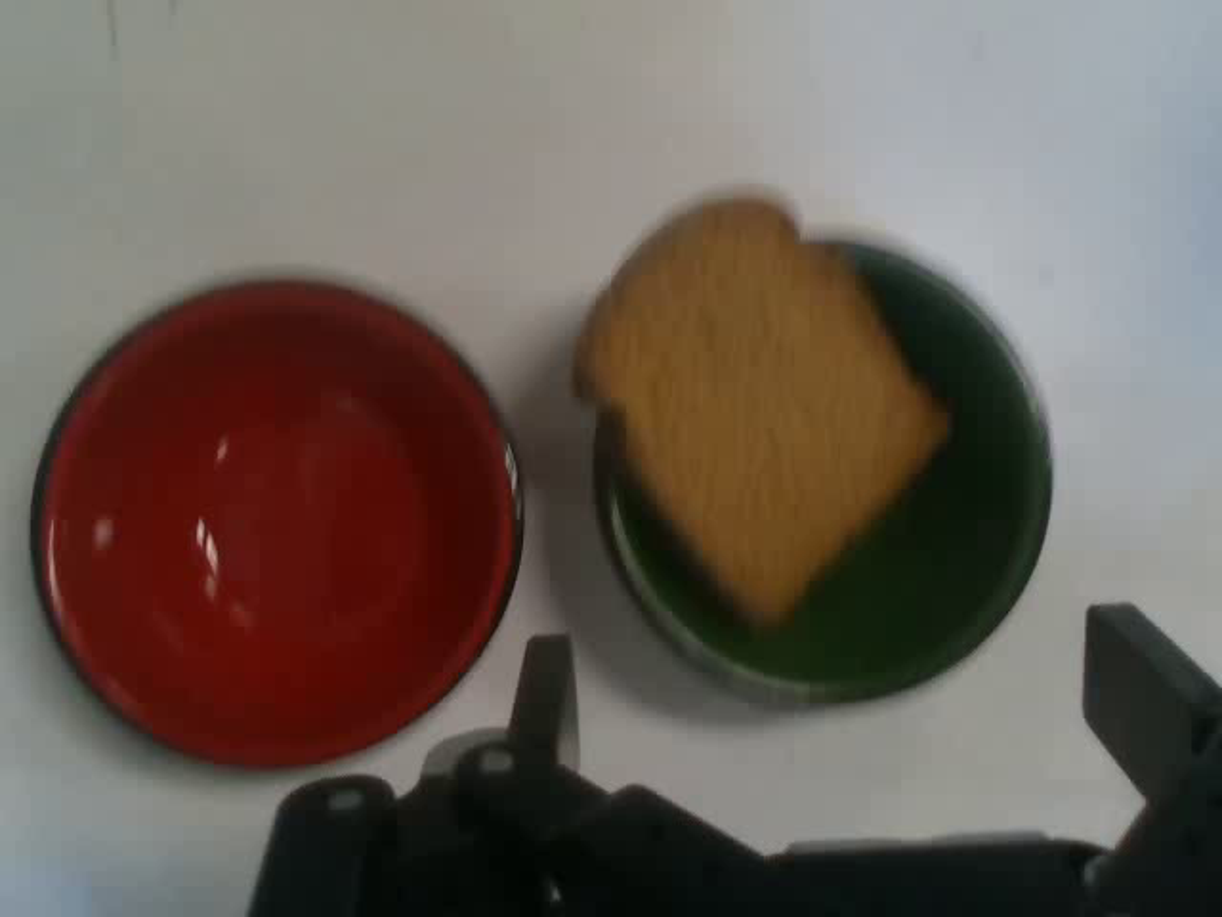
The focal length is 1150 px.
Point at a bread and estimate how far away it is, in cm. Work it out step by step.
Position in the image: (770, 402)
Edge pixels: (644, 243), (862, 530)
Apparent span = √((862 − 644)² + (530 − 243)²) = 360 px
Actual span ≈ 11.9 cm
Distance from the camera = focal length × actual span / apparent span = 1150 × 11.9 / 360 = 38.0 cm
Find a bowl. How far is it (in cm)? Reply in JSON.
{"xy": [277, 514], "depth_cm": 41.8}
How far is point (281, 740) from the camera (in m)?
0.390
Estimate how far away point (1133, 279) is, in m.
0.457
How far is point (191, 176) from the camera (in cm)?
43.0
